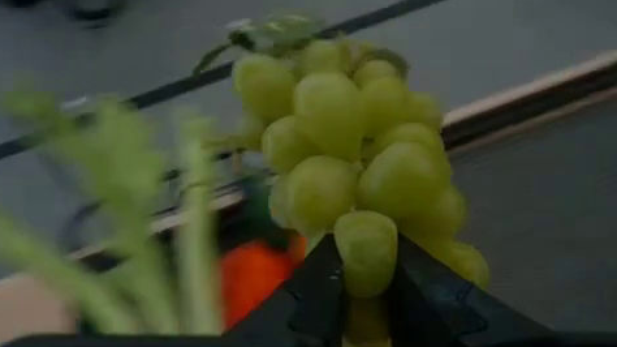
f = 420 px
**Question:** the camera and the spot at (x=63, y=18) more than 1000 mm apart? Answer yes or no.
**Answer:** Yes

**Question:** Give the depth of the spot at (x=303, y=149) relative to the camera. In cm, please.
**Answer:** 12.2 cm

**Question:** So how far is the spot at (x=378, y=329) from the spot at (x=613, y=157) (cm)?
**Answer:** 40.6 cm

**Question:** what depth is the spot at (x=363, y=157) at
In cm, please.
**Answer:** 12.1 cm

